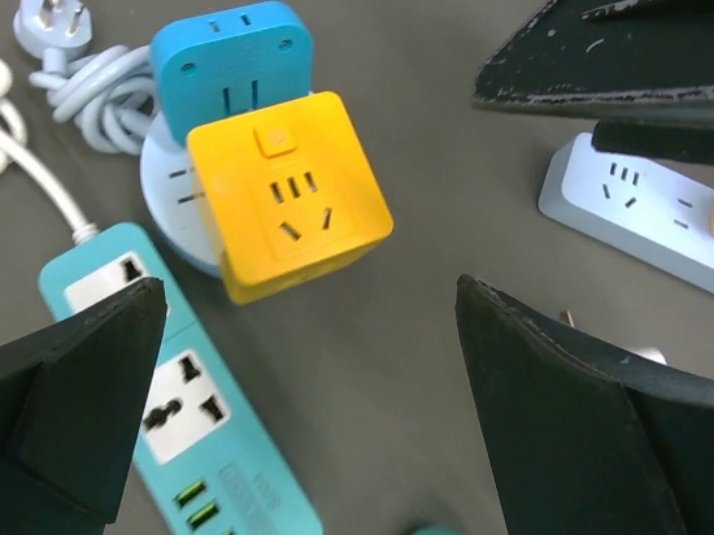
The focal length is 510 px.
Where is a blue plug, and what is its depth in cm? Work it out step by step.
Pixel: (222, 64)
Endpoints: (158, 92), (308, 30)
Apparent size = sqrt((308 - 158)**2 + (92 - 30)**2) = 162 px
Physical size ~ 6.4 cm
Distance = focal length * physical size / apparent size = 510 * 6.4 / 162 = 20.1 cm
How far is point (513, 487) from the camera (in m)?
0.106
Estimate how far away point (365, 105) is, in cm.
28.8
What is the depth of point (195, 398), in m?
0.207
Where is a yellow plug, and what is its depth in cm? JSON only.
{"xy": [294, 204], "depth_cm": 17.5}
